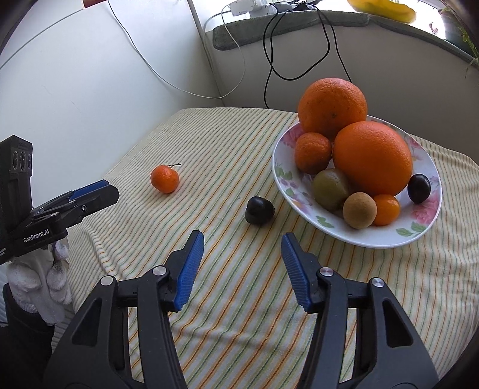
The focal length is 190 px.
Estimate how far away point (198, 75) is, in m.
0.469
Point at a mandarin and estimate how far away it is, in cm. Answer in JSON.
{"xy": [165, 179], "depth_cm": 21.0}
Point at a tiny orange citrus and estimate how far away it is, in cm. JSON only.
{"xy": [388, 209], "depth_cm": 10.3}
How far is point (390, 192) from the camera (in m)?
0.108
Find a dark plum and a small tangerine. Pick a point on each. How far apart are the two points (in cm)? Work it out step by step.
Dark plum: at (260, 210), depth: about 15.2 cm
Small tangerine: at (313, 153), depth: about 14.4 cm
Offset across the image: about 6.6 cm
Depth offset = 15.2 - 14.4 = 0.8 cm
Total distance = sqrt(offset across the image^2 + depth offset^2) = sqrt(6.6^2 + 0.8^2) = 6.6 cm
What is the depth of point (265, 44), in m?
0.341
